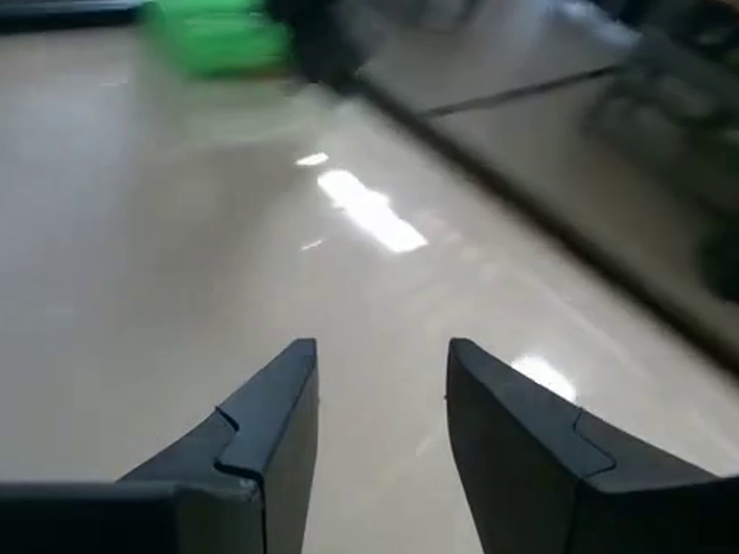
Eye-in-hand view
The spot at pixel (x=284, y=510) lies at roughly 6.6 cm from the camera.
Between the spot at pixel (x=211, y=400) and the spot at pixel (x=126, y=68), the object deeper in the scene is the spot at pixel (x=126, y=68).
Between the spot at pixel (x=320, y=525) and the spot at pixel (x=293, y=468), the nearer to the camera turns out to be the spot at pixel (x=293, y=468).
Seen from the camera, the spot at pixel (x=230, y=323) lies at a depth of 30.8 cm.
